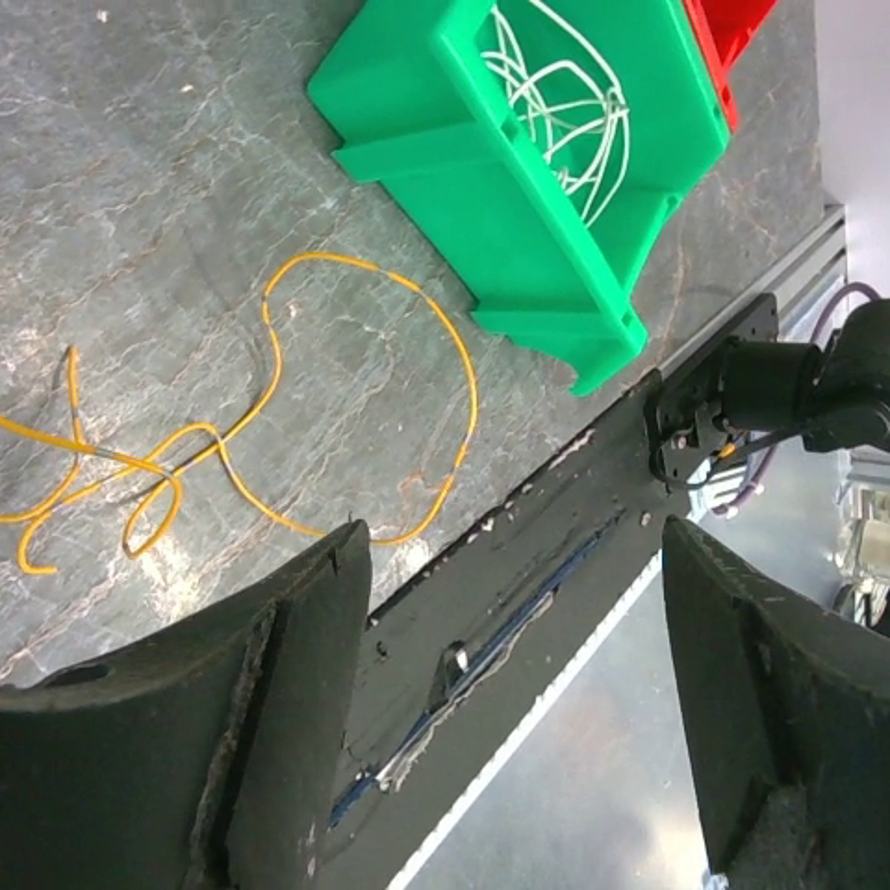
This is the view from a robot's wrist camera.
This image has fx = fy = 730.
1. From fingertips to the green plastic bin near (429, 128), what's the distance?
About 142 millimetres.
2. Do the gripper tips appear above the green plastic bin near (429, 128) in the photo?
No.
